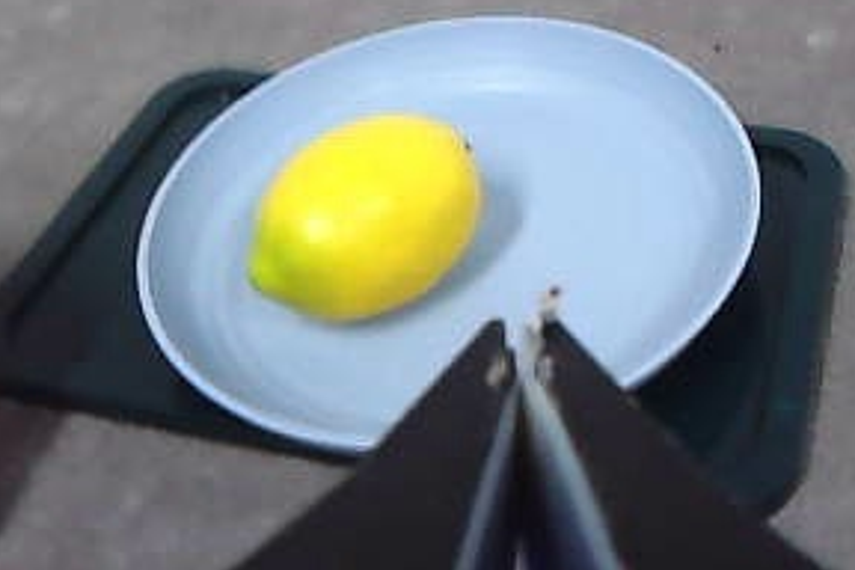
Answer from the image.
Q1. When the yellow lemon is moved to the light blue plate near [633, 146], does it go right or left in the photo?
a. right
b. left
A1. a. right

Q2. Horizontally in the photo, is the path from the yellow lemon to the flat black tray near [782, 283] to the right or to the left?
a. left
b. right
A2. b. right

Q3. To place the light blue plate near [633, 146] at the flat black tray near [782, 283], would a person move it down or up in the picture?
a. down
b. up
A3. a. down

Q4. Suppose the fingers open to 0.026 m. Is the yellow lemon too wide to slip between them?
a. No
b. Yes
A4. b. Yes

